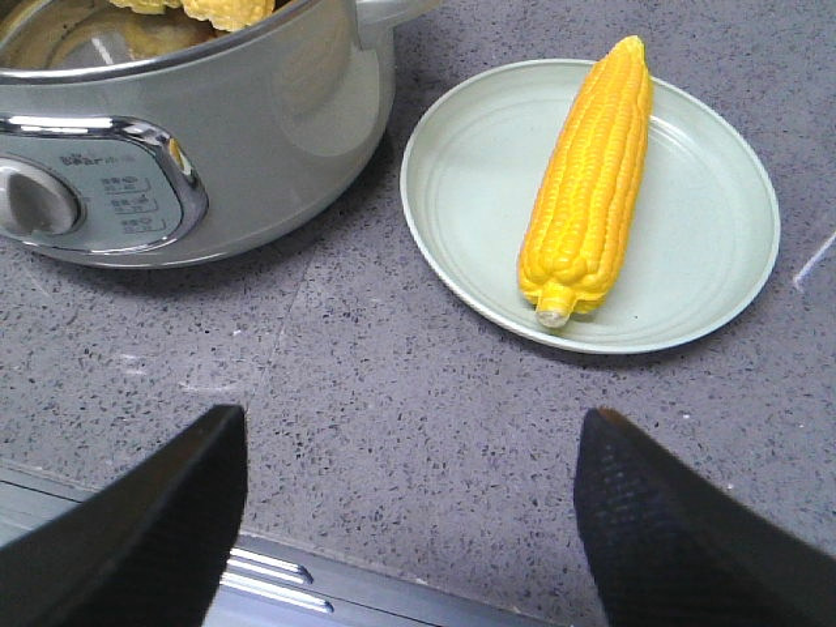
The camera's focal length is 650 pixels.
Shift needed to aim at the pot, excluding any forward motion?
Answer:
Translate 4 inches left and 1 inch up.
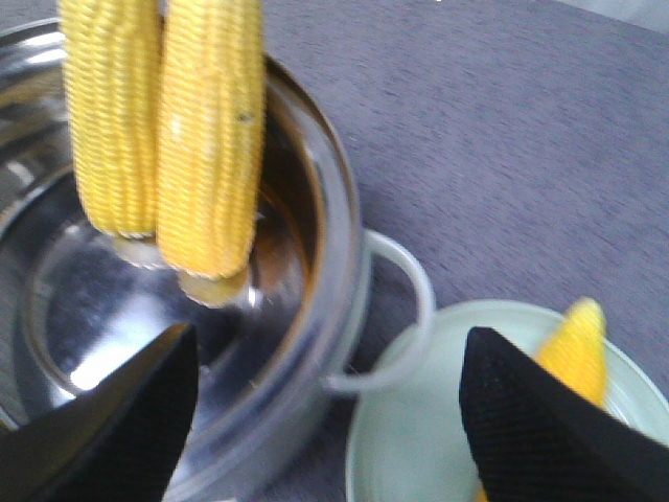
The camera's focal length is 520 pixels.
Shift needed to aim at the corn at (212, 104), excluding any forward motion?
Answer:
Translate 2 inches left and 2 inches up.
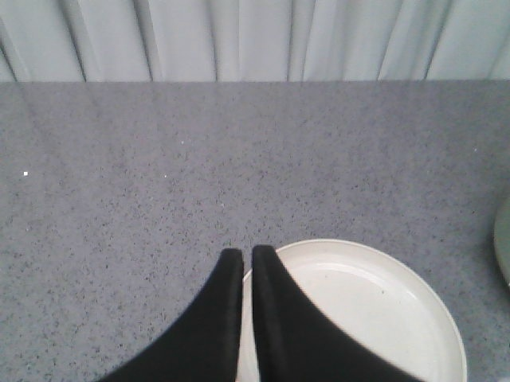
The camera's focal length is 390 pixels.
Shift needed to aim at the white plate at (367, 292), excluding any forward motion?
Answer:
Translate 5 inches right and 7 inches down.
